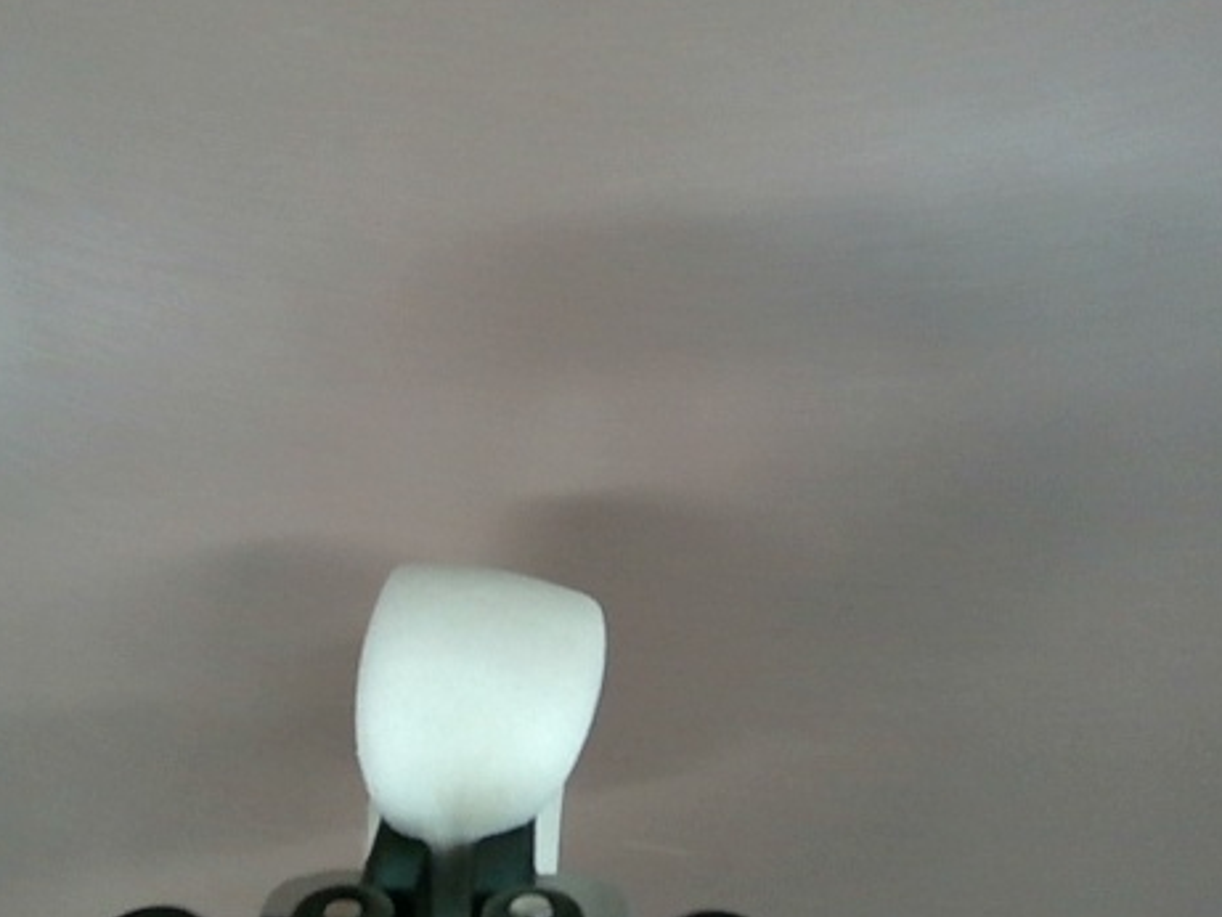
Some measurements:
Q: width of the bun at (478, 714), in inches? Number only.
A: 1.3
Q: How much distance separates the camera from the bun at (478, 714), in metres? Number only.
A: 0.137
